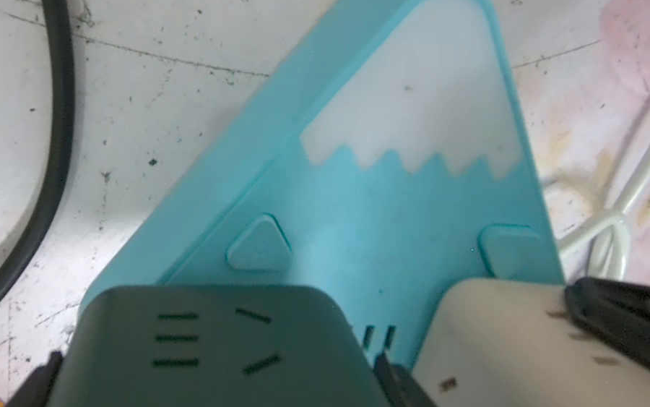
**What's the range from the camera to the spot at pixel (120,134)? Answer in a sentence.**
Its depth is about 154 mm.

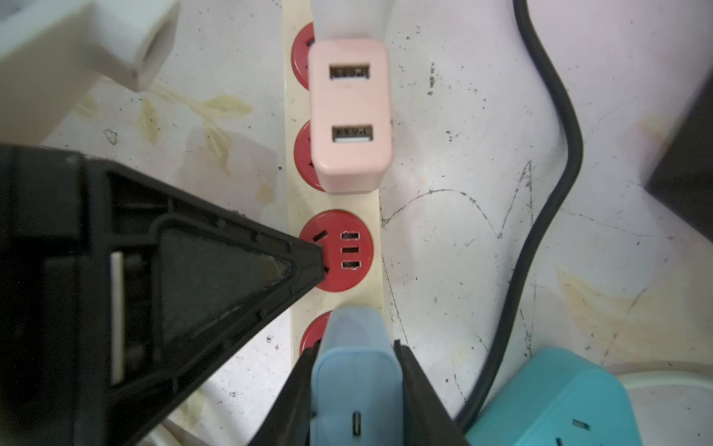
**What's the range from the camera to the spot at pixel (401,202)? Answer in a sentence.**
Its depth is about 152 mm.

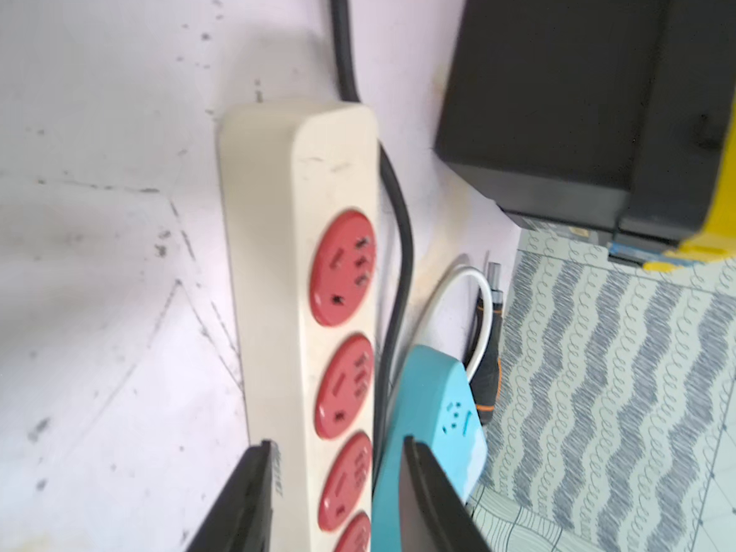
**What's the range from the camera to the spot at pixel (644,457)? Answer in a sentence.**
Its depth is about 611 mm.

